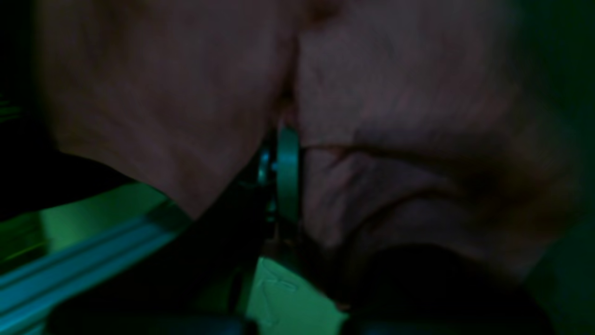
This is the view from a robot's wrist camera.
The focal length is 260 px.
The spot at pixel column 583, row 76 lies at roughly 9 cm from the camera.
Looking through the camera, the spot at pixel column 563, row 300 is about 11 cm away.
The spot at pixel column 591, row 303 and the spot at pixel column 583, row 76 are 10 cm apart.
Comparing the spot at pixel column 57, row 282 and the spot at pixel column 578, row 119, the smaller distance from the camera belongs to the spot at pixel column 578, row 119.
